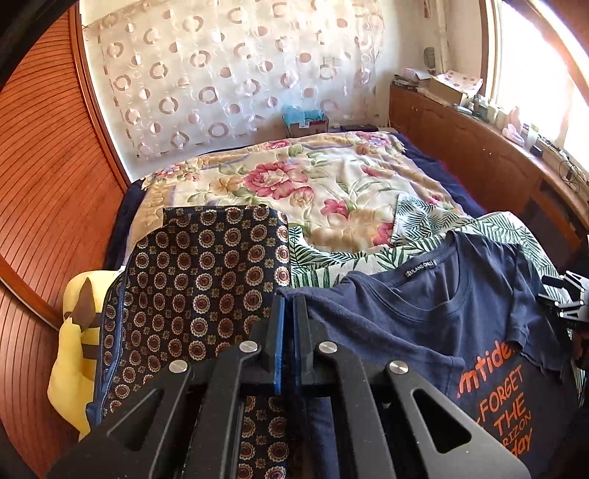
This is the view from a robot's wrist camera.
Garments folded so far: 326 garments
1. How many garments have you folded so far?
I have folded 326 garments so far.
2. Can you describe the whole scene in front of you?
I'm looking at a bed in a bright bedroom, with a floral cover, a leaf-print cloth and a dark patterned fabric on it, and a navy T-shirt spread out close to me. A yellow plush-looking item sits at the left, and a wooden ledge holding a box and assorted small items runs below the window on the right. Behind the bed is a pale panel decorated with rings.
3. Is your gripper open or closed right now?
It looks closed.
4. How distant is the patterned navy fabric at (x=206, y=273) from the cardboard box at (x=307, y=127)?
Roughly 163 cm
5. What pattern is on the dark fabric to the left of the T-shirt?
It has rows of small round medallions in brown and cream tones.
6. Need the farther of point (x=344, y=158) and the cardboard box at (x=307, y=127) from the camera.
The cardboard box at (x=307, y=127)
